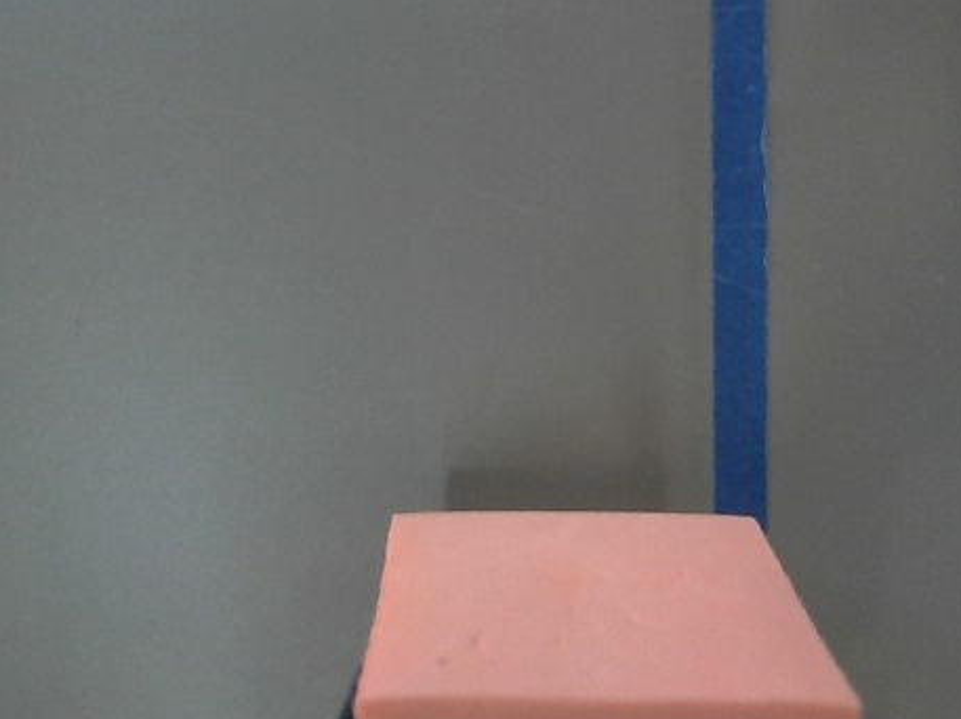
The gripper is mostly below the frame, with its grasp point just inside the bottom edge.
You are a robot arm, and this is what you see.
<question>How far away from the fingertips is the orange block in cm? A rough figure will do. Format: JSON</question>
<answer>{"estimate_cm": 4}</answer>
